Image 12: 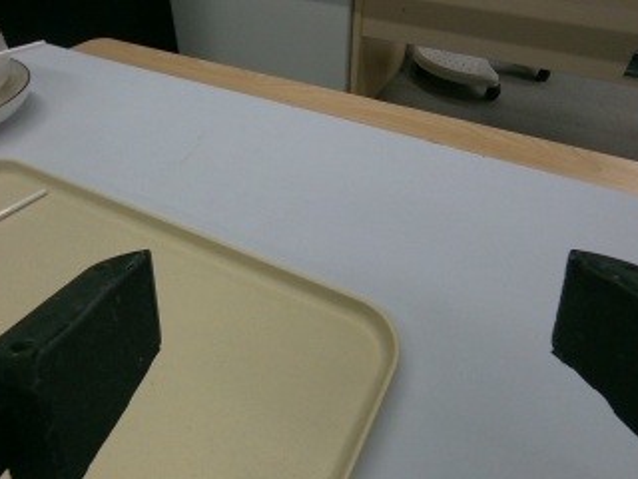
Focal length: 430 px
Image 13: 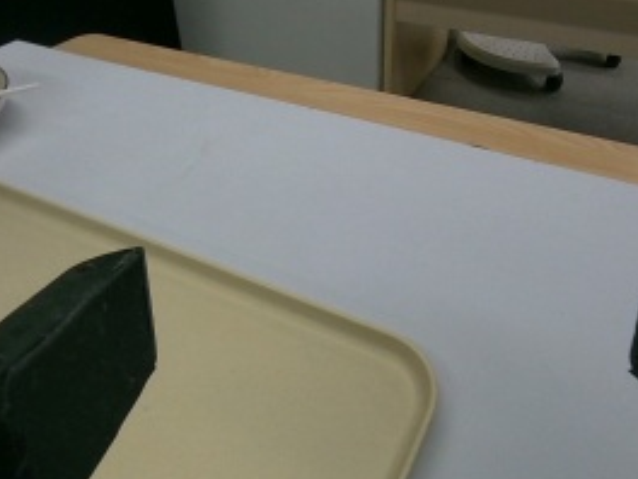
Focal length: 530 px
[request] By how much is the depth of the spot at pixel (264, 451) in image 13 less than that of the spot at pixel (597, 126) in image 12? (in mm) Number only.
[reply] 1331
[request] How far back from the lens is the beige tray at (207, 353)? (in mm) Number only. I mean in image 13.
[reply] 277
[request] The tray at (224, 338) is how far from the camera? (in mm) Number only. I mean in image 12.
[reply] 251
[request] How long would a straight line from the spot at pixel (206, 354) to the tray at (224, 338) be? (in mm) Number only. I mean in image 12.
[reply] 13
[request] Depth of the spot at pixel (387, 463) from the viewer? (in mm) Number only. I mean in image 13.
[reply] 228
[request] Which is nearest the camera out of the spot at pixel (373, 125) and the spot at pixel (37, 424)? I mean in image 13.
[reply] spot at pixel (37, 424)
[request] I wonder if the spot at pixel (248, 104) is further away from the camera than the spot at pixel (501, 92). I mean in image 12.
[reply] No.
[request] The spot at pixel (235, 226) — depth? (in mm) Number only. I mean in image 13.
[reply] 357
